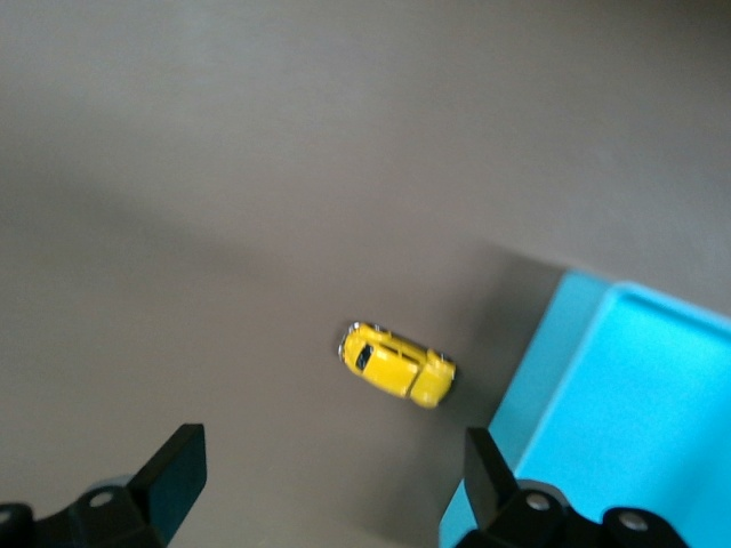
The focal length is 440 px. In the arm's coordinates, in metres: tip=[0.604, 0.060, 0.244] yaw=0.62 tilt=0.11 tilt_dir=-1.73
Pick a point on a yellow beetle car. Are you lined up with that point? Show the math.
Yellow beetle car: at (407, 370)
Spot straight below the gripper: (374, 288)
Offset right in the image ≈ 0.031 m
Offset up in the image ≈ -0.069 m
Image right, in the arm's axes = (cos(yaw), sin(yaw)) = (cos(0.62), sin(0.62)) = (0.814, 0.581)
Image up, in the arm's axes = (-sin(yaw), cos(yaw)) = (-0.581, 0.814)
Move = offset right * image right + offset up * image up = 0.031 * (0.814, 0.581) + (-0.069) * (-0.581, 0.814) = (0.065, -0.038) m
Target = tip + move = (0.604, 0.060) + (0.065, -0.038) = (0.669, 0.022) m
Length of the move = sqrt(0.065^2 + (-0.038)^2) = 0.075 m
Lined up (within 0.02 m)? 0.075 >= 0.02, so no
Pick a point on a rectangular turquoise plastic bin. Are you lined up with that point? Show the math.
Rectangular turquoise plastic bin: at (612, 416)
Spot straight below the gripper: (374, 288)
Offset right in the image ≈ 0.226 m
Offset up in the image ≈ -0.123 m
Image right, in the arm's axes = (cos(yaw), sin(yaw)) = (cos(0.62), sin(0.62)) = (0.814, 0.581)
Image up, in the arm's axes = (-sin(yaw), cos(yaw)) = (-0.581, 0.814)
Move = offset right * image right + offset up * image up = 0.226 * (0.814, 0.581) + (-0.123) * (-0.581, 0.814) = (0.255, 0.031) m
Target = tip + move = (0.604, 0.060) + (0.255, 0.031) = (0.859, 0.091) m
Length of the move = sqrt(0.255^2 + 0.031^2) = 0.257 m
Lined up (within 0.02 m)? 0.257 >= 0.02, so no
